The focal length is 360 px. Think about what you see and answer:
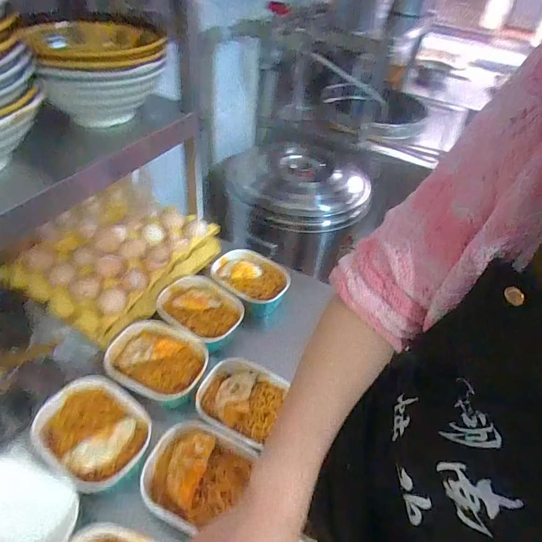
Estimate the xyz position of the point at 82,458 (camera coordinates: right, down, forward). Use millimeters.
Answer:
(-214, 213, 414)

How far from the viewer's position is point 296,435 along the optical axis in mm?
313

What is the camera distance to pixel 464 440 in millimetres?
288

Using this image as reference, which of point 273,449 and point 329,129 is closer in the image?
point 273,449

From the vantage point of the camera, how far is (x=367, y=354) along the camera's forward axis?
336mm

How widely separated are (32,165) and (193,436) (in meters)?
0.428

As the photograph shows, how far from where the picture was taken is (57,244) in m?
0.606

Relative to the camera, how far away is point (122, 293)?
53.1cm

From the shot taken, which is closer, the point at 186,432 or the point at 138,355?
the point at 186,432

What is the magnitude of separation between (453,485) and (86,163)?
1.965ft

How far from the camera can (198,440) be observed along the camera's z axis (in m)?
0.435

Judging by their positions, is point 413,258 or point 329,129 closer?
point 413,258

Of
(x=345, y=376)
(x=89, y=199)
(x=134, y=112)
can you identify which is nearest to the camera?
(x=345, y=376)

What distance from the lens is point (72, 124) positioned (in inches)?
19.24

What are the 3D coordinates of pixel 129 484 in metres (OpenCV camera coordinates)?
(-0.177, 0.266, 0.454)

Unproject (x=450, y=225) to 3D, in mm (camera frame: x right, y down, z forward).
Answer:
(126, -32, 256)

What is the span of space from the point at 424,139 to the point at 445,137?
9.1 centimetres

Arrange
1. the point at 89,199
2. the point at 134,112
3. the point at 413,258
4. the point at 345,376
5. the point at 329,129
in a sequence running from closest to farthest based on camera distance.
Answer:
the point at 413,258, the point at 345,376, the point at 134,112, the point at 89,199, the point at 329,129

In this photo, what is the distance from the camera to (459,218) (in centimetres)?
24.8

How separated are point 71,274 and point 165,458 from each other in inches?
11.99

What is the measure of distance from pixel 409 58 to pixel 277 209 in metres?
1.181

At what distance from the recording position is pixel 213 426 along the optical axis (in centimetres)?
45.0

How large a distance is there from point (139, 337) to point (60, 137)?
29.9 cm
